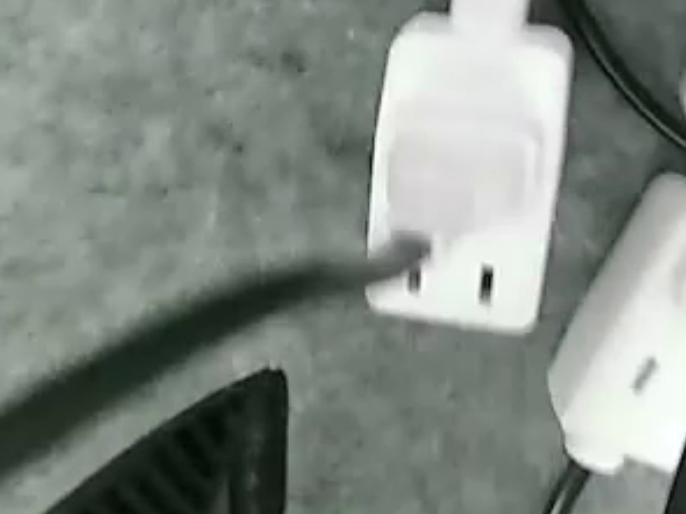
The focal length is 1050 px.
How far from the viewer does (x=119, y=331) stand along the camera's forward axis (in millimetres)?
207

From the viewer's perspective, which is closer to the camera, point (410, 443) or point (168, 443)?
point (168, 443)

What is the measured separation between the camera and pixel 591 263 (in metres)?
0.196

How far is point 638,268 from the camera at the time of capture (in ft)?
0.584

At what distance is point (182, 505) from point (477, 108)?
0.236ft

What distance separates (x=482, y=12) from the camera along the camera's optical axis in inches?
5.80

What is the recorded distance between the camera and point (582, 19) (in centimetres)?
17.1

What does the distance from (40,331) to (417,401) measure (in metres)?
0.075

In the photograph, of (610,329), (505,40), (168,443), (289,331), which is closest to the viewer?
(168,443)

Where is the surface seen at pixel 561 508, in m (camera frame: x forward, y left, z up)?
(0.214, -0.045, -0.051)

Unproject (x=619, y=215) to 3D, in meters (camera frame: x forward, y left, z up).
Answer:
(0.191, -0.051, 0.008)

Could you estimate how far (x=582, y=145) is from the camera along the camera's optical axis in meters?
0.186

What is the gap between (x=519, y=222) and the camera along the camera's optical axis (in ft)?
0.504

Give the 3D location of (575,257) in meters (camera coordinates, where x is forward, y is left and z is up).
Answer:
(0.195, -0.044, 0.000)

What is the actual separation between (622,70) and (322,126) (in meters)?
0.053

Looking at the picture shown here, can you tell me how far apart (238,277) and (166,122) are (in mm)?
33

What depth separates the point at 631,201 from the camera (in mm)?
190

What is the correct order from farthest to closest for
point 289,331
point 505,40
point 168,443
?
point 289,331
point 505,40
point 168,443

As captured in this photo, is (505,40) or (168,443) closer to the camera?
(168,443)

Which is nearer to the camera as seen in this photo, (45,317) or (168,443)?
(168,443)

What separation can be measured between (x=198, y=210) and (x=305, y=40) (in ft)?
0.124

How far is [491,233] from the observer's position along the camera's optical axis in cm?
15.5

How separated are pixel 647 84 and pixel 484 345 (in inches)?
2.31
